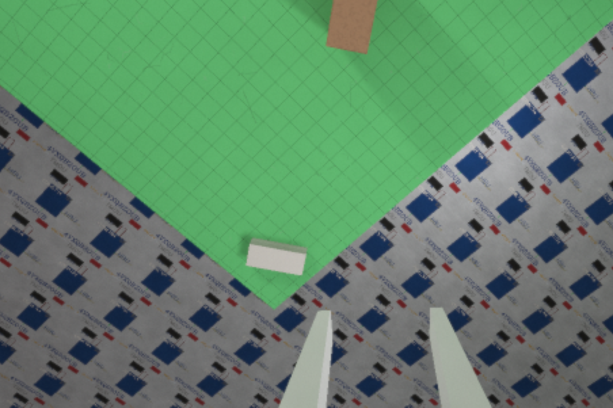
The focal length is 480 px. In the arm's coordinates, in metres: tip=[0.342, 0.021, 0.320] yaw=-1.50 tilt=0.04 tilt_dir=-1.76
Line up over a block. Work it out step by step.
Block: at (277, 256)
Spot straight below the gripper: (359, 92)
Offset right in the picture ≈ -0.090 m
Offset up in the picture ≈ -0.162 m
Picture right, in the arm's axes = (cos(yaw), sin(yaw)) = (cos(-1.50), sin(-1.50)) = (0.071, -0.997)
Picture up, in the arm's axes = (-sin(yaw), cos(yaw)) = (0.997, 0.071)
Move = offset right * picture right + offset up * picture up = -0.090 * (0.071, -0.997) + (-0.162) * (0.997, 0.071) = (-0.168, 0.078) m
Goal = tip + move = (0.342, 0.021) + (-0.168, 0.078) = (0.174, 0.099) m
Length of the move = sqrt((-0.168)^2 + 0.078^2) = 0.185 m
Lined up already (within 0.02 m)? 0.185 >= 0.02, so no
